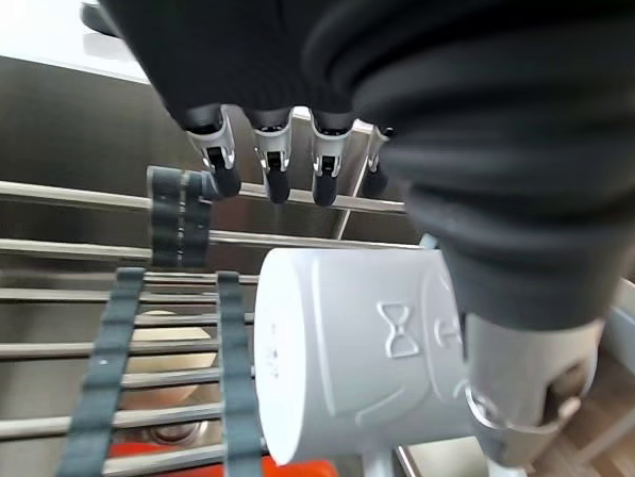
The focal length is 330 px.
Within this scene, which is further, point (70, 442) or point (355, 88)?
point (70, 442)

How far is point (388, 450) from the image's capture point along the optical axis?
0.323 feet

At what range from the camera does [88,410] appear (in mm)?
130

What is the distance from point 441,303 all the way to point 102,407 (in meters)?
0.137

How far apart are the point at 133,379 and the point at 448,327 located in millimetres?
136

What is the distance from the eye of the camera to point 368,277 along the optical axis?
0.110 meters

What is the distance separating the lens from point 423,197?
60 millimetres

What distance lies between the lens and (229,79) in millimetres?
84

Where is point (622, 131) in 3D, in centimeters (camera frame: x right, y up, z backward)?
(4.1, 1.4, -4.4)

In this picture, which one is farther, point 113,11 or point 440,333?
point 440,333

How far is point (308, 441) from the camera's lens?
3.69 inches

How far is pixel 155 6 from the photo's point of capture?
0.064 meters

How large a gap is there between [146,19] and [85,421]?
0.139 meters

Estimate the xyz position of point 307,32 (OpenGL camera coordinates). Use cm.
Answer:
(-0.2, 3.7, -6.2)

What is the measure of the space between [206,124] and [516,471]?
143 millimetres

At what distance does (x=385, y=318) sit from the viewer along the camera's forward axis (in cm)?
10.1

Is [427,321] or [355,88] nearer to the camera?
[355,88]
